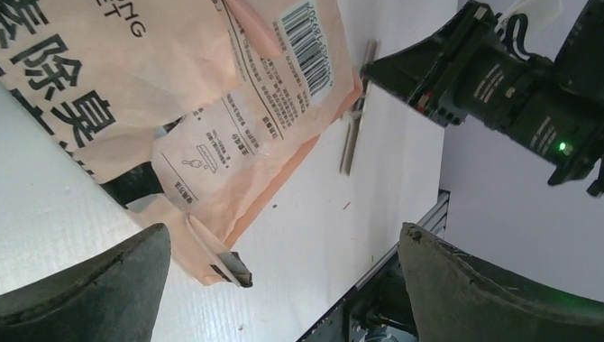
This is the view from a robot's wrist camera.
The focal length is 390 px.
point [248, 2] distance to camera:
22.3cm
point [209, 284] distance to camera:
27.3cm
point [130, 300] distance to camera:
10.7cm
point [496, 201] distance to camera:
74.2cm
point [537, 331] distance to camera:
6.7cm
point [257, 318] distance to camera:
34.0cm
